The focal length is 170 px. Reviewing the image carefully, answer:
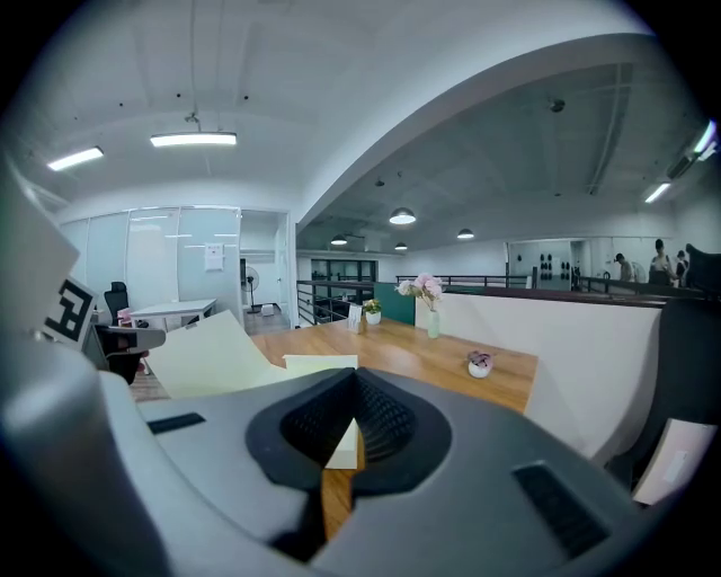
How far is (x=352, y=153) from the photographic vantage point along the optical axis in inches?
57.26

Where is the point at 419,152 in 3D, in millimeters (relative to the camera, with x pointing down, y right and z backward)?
(-2368, 1088, -2502)

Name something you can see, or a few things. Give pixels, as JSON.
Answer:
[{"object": "folder", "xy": [214, 354]}]

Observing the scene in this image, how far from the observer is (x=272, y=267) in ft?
16.821

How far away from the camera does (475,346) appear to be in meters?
0.583

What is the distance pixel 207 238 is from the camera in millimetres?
2319

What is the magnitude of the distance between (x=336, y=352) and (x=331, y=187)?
1.943 metres

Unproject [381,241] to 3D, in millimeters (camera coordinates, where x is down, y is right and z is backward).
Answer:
(-1368, 712, -5265)

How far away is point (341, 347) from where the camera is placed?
2.237 ft

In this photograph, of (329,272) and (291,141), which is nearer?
(291,141)

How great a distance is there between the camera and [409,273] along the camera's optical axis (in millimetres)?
5283

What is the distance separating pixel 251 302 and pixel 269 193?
11.378 feet

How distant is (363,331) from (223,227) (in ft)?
10.375

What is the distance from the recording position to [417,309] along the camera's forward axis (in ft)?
2.891

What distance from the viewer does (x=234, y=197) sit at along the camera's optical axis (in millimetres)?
2467

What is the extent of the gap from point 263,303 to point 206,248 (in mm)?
3003

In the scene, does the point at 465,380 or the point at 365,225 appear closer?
the point at 465,380

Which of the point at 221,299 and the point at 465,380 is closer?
the point at 465,380
